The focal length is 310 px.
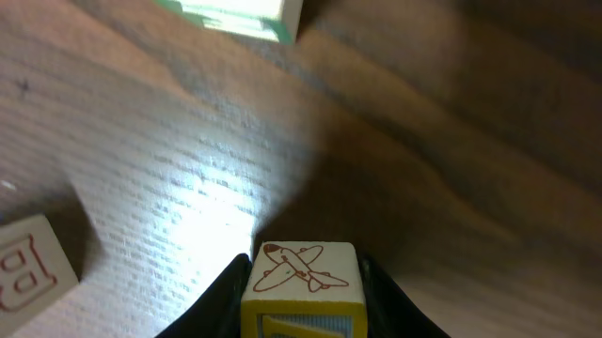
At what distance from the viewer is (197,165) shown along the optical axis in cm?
9.7

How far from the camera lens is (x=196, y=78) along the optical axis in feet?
0.30

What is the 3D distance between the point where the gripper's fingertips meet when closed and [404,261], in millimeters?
35

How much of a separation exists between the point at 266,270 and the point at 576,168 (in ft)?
0.30

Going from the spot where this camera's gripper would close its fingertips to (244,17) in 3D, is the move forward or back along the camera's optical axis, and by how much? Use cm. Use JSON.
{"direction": "back", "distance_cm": 3.5}

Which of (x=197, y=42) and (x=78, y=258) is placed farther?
(x=78, y=258)

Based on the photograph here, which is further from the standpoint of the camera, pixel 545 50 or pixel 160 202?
pixel 160 202

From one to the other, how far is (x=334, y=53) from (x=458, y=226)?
6.4cm

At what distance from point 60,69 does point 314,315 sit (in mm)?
105

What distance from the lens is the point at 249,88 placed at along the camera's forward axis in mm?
90

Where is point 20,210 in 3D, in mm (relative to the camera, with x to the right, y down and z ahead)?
(-99, 15, 107)

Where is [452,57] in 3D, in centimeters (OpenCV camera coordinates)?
(4.2, -3.0, 8.3)

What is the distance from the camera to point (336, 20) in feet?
0.28

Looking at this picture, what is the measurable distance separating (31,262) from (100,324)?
3.6cm

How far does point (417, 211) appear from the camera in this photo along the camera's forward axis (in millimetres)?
93

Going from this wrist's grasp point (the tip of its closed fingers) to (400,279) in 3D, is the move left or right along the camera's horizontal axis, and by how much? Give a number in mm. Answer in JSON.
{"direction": "right", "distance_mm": 33}

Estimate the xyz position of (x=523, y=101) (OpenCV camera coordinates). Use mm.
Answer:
(63, -18, 84)

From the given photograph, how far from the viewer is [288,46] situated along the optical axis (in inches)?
3.41

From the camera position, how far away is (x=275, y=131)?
0.303 ft

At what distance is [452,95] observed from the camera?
0.09 metres

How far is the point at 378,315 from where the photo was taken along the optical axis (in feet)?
0.22

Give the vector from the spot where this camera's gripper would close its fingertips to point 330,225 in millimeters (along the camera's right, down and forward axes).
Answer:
(11, -16, 2)

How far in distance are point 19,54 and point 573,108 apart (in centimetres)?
16.5

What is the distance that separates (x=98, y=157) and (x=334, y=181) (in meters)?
0.08
